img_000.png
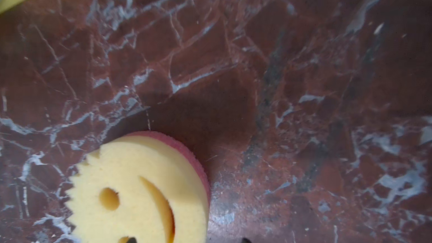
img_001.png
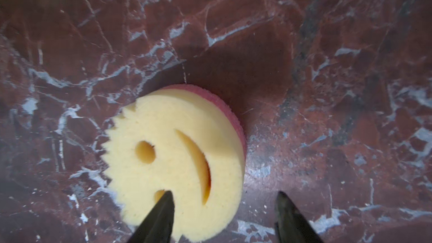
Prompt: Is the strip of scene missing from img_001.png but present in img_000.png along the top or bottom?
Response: top

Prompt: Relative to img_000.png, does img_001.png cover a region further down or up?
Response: down

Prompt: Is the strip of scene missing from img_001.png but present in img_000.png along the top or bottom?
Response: top

